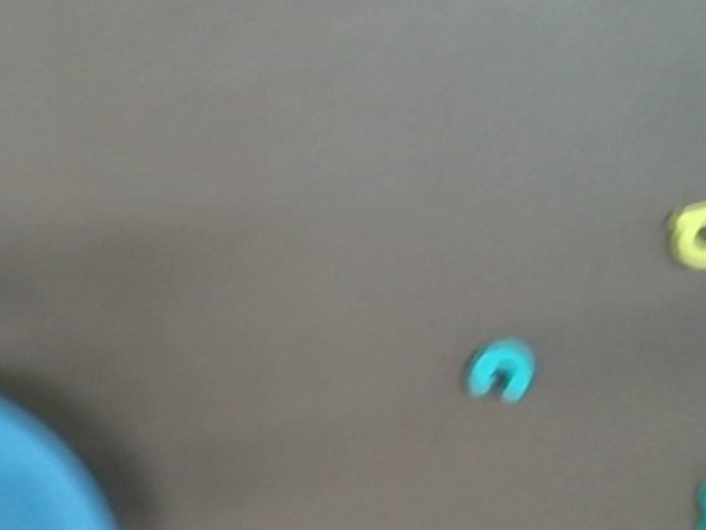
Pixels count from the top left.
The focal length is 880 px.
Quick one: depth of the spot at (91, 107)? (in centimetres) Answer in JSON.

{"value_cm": 34.7}

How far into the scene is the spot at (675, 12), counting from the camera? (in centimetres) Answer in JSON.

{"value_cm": 37.2}

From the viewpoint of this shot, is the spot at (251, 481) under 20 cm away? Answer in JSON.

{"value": false}

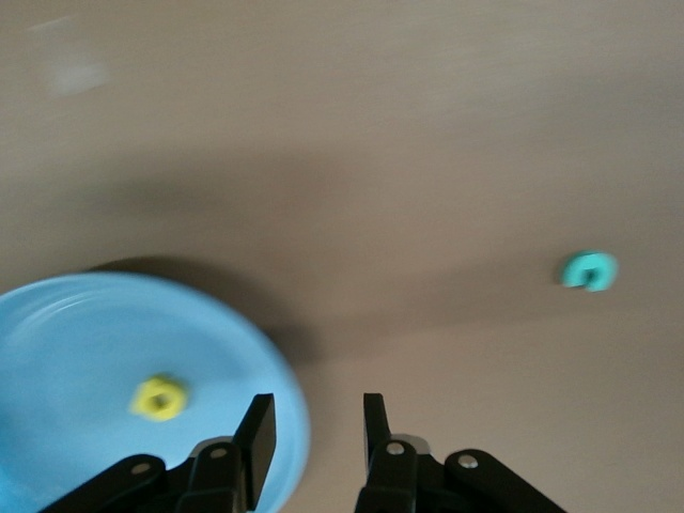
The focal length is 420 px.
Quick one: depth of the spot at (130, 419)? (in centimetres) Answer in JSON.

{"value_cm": 25.3}

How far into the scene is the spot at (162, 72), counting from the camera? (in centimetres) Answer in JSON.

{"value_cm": 19.6}

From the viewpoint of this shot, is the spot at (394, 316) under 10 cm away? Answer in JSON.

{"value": false}

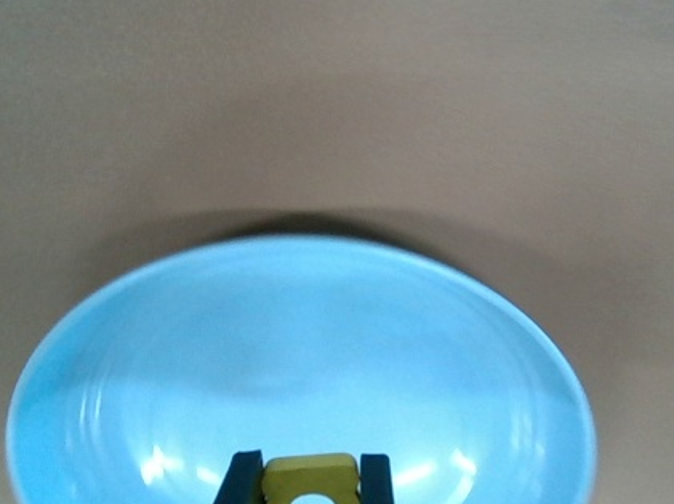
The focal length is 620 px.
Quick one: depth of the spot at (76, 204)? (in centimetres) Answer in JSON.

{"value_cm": 19.1}

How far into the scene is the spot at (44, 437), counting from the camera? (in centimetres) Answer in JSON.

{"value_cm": 21.4}

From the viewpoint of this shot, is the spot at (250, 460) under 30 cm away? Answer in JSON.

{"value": true}

